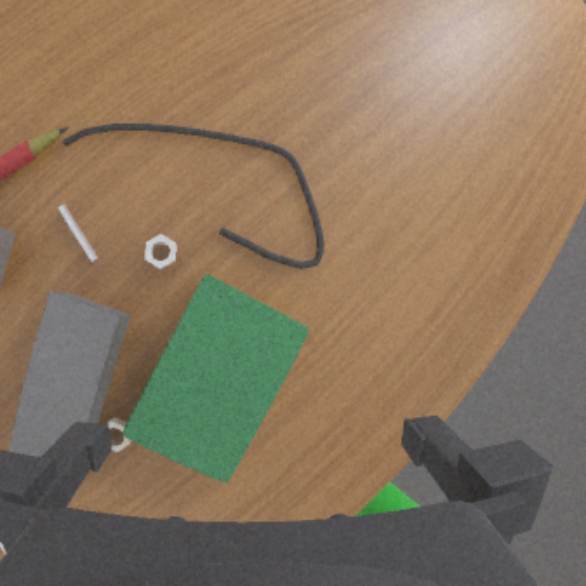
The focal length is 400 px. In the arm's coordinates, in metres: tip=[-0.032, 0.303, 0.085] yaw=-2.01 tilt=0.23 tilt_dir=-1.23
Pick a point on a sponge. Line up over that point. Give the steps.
Sponge: at (216, 379)
Going straight down, the gripper lands at: (228, 386)
Gap right in the image ~ -0.008 m
Gap up in the image ~ 0.004 m
Image right, in the arm's axes = (cos(yaw), sin(yaw)) = (cos(-2.01), sin(-2.01)) = (-0.425, -0.905)
Image up, in the arm's axes = (-sin(yaw), cos(yaw)) = (0.905, -0.425)
Move = gap right * image right + gap up * image up = -0.008 * (-0.425, -0.905) + 0.004 * (0.905, -0.425) = (0.007, 0.006) m
New position = tip + move = (-0.032, 0.303) + (0.007, 0.006) = (-0.025, 0.309) m
Length of the move = sqrt(0.007**2 + 0.006**2) = 0.009 m
Lined up before moving (within 0.02 m)? 0.009 < 0.02, so yes
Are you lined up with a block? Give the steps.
Block: at (66, 371)
Going straight down, the gripper lands at: (228, 386)
Gap right in the image ~ -0.092 m
Gap up in the image ~ 0.013 m
Image right, in the arm's axes = (cos(yaw), sin(yaw)) = (cos(-2.01), sin(-2.01)) = (-0.425, -0.905)
Image up, in the arm's axes = (-sin(yaw), cos(yaw)) = (0.905, -0.425)
Move = gap right * image right + gap up * image up = -0.092 * (-0.425, -0.905) + 0.013 * (0.905, -0.425) = (0.051, 0.078) m
New position = tip + move = (-0.032, 0.303) + (0.051, 0.078) = (0.019, 0.381) m
Length of the move = sqrt(0.051**2 + 0.078**2) = 0.093 m
Lined up (within 0.02 m)? 0.093 >= 0.02, so no
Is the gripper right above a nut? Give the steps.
Nut: at (119, 426)
Going straight down, the gripper lands at: (228, 386)
Gap right in the image ~ -0.071 m
Gap up in the image ~ -0.030 m
Image right, in the arm's axes = (cos(yaw), sin(yaw)) = (cos(-2.01), sin(-2.01)) = (-0.425, -0.905)
Image up, in the arm's axes = (-sin(yaw), cos(yaw)) = (0.905, -0.425)
Move = gap right * image right + gap up * image up = -0.071 * (-0.425, -0.905) + (-0.030) * (0.905, -0.425) = (0.003, 0.077) m
New position = tip + move = (-0.032, 0.303) + (0.003, 0.077) = (-0.029, 0.380) m
Length of the move = sqrt(0.003**2 + 0.077**2) = 0.077 m
Lined up (within 0.02 m)? 0.077 >= 0.02, so no
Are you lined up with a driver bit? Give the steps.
Driver bit: at (77, 233)
Going straight down, the gripper lands at: (228, 386)
Gap right in the image ~ -0.098 m
Gap up in the image ~ 0.096 m
Image right, in the arm's axes = (cos(yaw), sin(yaw)) = (cos(-2.01), sin(-2.01)) = (-0.425, -0.905)
Image up, in the arm's axes = (-sin(yaw), cos(yaw)) = (0.905, -0.425)
Move = gap right * image right + gap up * image up = -0.098 * (-0.425, -0.905) + 0.096 * (0.905, -0.425) = (0.129, 0.048) m
New position = tip + move = (-0.032, 0.303) + (0.129, 0.048) = (0.097, 0.351) m
Length of the move = sqrt(0.129**2 + 0.048**2) = 0.138 m
Lined up (within 0.02 m)? 0.138 >= 0.02, so no
